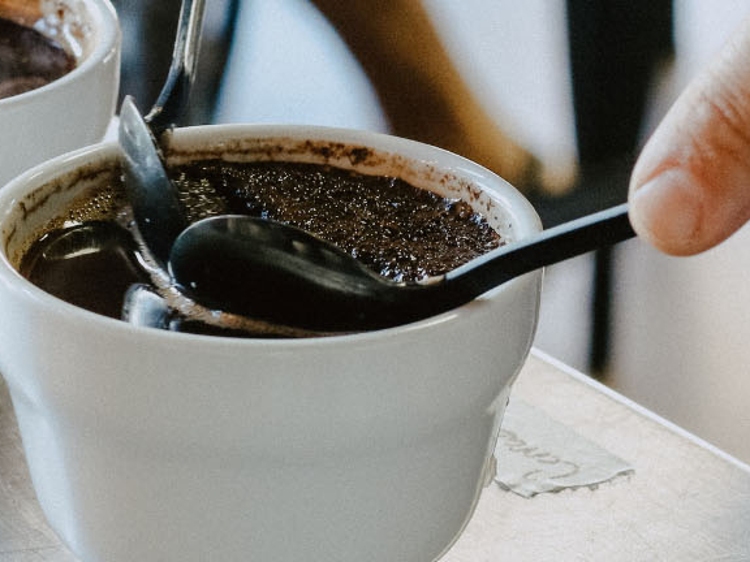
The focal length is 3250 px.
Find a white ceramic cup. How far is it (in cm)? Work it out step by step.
Location: (255, 411)
Opposite edges: (13, 394), (494, 424)
Span in the image = sqrt((494 - 13)^2 + (424 - 394)^2) = 482 px
True span: about 7.9 cm
Depth = focal length * true span / span in the image = 3250 * 7.9 / 482 = 53.3 cm
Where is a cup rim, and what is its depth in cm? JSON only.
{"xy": [212, 141], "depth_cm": 59.0}
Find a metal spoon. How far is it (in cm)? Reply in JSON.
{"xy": [358, 292], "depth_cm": 53.1}
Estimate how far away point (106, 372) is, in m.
0.521
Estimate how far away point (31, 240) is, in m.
0.561
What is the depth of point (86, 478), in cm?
53.9
